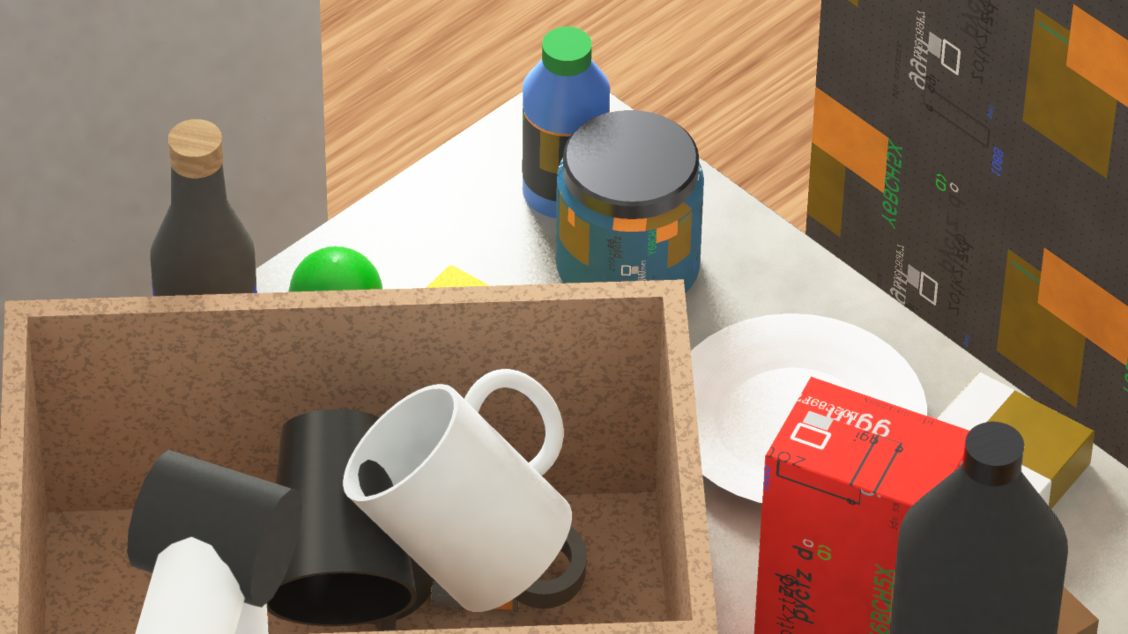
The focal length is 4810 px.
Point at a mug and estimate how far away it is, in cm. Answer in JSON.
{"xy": [466, 490], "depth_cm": 258.8}
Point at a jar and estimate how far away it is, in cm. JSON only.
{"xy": [629, 201], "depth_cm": 285.0}
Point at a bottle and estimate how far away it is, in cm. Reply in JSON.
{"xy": [557, 110], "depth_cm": 290.9}
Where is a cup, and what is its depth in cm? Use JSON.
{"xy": [336, 531], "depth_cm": 261.4}
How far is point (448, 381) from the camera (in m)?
2.739
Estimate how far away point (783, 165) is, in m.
3.972
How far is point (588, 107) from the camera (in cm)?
291.2
